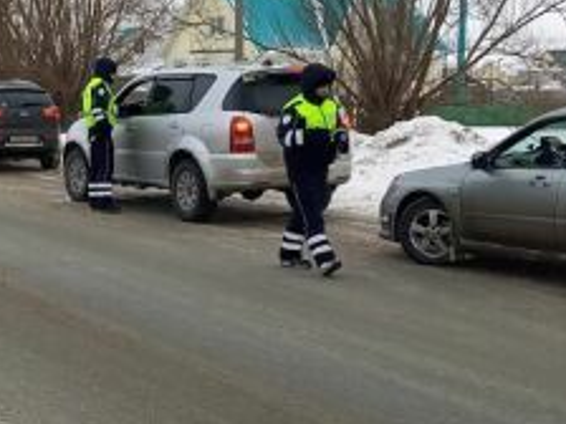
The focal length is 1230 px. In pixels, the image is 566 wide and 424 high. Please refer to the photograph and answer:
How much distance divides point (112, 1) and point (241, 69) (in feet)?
62.0

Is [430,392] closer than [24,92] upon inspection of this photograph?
Yes

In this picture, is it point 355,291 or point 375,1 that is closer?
point 355,291

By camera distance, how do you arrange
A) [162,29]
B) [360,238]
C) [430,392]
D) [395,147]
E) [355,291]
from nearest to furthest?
1. [430,392]
2. [355,291]
3. [360,238]
4. [395,147]
5. [162,29]

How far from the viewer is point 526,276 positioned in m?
9.66

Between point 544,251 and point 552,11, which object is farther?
point 552,11

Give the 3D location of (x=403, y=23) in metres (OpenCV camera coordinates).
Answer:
(1.89, -3.03, 20.66)

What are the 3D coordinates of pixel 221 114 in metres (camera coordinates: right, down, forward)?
(-0.64, -1.00, 12.76)

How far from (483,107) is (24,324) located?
17787 mm

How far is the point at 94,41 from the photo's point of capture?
30.9 meters

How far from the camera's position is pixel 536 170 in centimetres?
934

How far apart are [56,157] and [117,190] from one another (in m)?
5.21

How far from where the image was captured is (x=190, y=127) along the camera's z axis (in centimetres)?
1311

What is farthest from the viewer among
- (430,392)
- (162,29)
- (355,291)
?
(162,29)

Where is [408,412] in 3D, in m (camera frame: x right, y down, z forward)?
(0.56, 0.91, 5.66)

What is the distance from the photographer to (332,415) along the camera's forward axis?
5590 millimetres

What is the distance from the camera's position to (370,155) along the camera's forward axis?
59.7 feet

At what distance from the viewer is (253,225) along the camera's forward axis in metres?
12.8

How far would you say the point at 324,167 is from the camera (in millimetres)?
10012

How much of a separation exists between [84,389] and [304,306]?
8.50 feet

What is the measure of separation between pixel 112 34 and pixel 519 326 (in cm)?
2482

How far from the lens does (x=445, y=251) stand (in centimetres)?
1011

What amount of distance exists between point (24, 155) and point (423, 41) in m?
6.81
